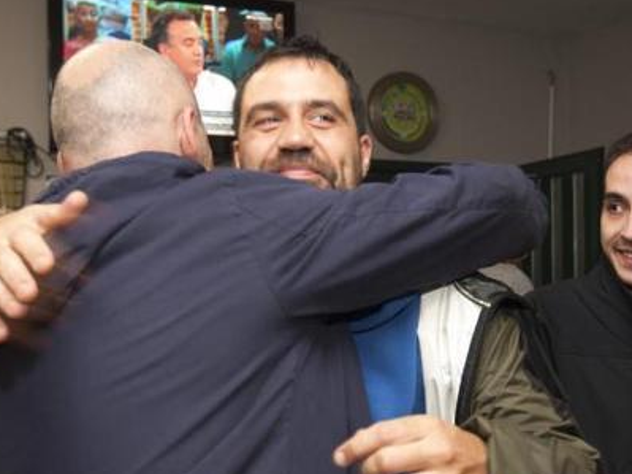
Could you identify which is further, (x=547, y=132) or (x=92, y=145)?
(x=547, y=132)

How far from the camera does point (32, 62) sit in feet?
15.9

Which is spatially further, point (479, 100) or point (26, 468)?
point (479, 100)

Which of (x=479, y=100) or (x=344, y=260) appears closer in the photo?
(x=344, y=260)

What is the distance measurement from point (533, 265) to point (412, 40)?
1720 millimetres

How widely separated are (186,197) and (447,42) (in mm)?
5242

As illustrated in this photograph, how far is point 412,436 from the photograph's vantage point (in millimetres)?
765

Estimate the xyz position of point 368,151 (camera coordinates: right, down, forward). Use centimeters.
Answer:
(11, -17, 168)

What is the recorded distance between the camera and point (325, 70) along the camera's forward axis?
1546mm

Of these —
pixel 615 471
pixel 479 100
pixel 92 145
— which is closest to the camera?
pixel 92 145

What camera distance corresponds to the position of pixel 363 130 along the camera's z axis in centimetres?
166

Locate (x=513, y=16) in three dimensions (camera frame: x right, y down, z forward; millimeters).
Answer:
(1346, -1488, 5747)

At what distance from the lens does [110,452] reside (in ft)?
2.77

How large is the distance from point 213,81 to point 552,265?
246 centimetres

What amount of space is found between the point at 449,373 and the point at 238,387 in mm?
368

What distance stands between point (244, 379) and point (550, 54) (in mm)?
5829

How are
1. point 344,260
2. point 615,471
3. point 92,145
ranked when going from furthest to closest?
point 615,471 > point 92,145 > point 344,260

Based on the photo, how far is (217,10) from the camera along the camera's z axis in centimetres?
504

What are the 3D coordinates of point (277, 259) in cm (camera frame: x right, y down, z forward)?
(-4, 2, 87)

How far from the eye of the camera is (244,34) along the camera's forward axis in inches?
200

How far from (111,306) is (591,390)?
3.43 feet

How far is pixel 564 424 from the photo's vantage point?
1.03m

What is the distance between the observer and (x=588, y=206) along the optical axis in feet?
16.4
